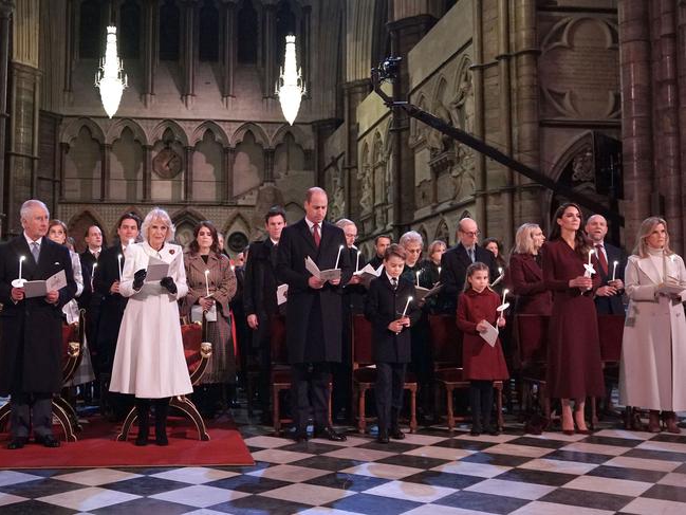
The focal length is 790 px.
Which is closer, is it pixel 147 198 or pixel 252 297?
pixel 252 297

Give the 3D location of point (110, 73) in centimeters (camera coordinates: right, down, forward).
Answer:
(-629, -498, 2126)

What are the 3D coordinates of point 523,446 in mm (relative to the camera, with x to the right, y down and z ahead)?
(1362, 1425, 5923)

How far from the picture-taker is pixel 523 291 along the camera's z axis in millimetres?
7126

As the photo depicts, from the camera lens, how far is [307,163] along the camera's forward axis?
3137cm

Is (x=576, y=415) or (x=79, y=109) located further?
(x=79, y=109)

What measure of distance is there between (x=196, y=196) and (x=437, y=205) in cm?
1477

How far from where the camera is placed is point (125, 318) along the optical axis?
5.86 meters

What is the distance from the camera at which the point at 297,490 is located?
4.50 meters

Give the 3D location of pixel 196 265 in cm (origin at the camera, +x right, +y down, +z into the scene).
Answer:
(-138, 8, 737)

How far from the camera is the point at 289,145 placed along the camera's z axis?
103 feet

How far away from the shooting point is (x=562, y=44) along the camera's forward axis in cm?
1432

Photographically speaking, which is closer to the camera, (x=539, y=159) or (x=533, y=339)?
(x=533, y=339)

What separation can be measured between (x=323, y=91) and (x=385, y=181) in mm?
9822

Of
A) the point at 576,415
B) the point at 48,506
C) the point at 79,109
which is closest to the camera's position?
the point at 48,506

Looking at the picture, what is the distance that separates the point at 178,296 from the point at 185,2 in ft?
89.0

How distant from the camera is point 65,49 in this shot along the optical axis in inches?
1167

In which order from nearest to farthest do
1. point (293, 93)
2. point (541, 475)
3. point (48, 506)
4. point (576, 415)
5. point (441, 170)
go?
point (48, 506) → point (541, 475) → point (576, 415) → point (441, 170) → point (293, 93)

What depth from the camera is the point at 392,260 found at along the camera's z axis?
251 inches

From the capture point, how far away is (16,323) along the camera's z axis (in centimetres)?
585

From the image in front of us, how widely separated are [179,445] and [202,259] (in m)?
2.07

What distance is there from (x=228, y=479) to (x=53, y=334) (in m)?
2.02

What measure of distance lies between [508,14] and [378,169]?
9644 mm
